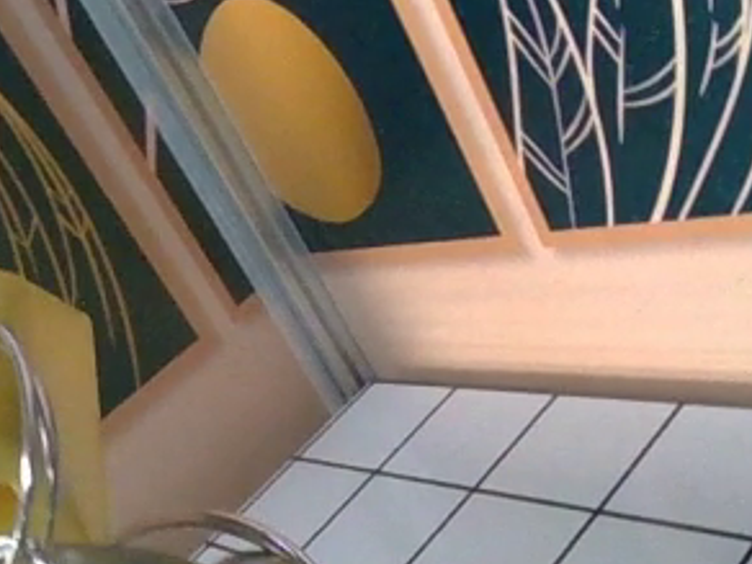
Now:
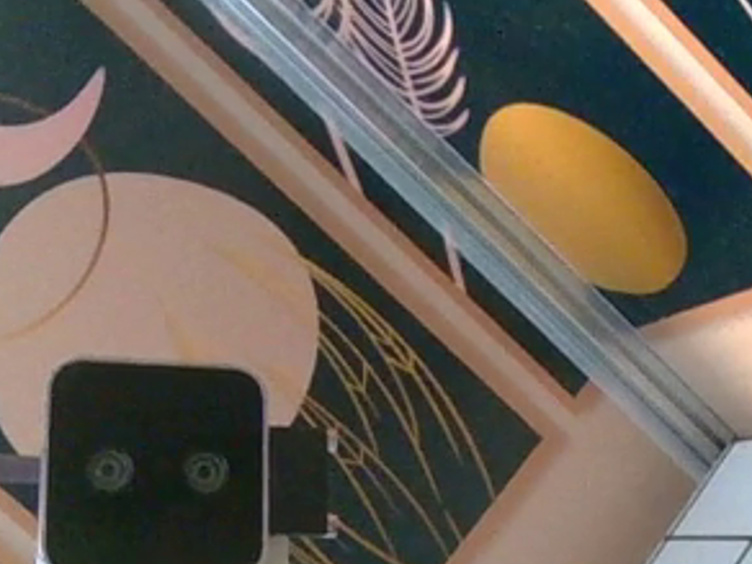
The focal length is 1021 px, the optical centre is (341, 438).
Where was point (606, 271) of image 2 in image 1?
[297, 190]
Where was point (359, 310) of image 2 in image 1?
[40, 159]
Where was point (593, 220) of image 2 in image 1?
[298, 136]
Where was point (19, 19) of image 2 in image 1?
out of view
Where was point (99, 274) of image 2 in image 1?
out of view
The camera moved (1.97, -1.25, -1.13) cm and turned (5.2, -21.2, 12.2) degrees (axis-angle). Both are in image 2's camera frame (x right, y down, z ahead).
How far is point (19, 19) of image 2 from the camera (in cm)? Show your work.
In image 1: out of view, so can't triangulate
Depth by eye: about 74.3 cm
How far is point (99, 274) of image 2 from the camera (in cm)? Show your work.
In image 1: out of view, so can't triangulate
Depth by eye: about 74.6 cm
